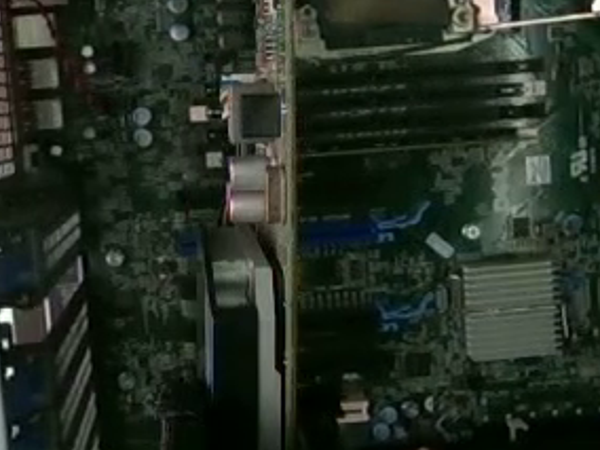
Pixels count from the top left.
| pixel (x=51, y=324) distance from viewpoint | 28.6 cm. |
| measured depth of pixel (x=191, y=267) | 38.3 cm. |
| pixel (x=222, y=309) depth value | 14.0 cm. |
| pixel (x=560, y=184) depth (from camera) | 39.8 cm. |
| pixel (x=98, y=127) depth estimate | 36.8 cm. |
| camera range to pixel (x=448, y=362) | 40.5 cm. |
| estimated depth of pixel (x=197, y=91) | 37.2 cm. |
